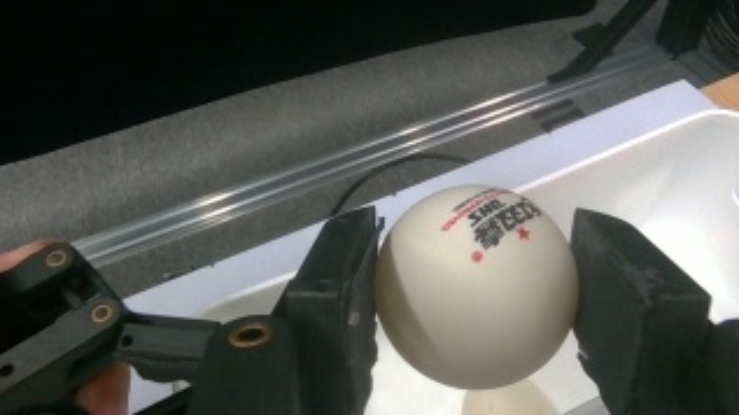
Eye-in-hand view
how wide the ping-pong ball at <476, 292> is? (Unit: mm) 36mm
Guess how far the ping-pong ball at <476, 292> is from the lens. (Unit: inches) 3.3in
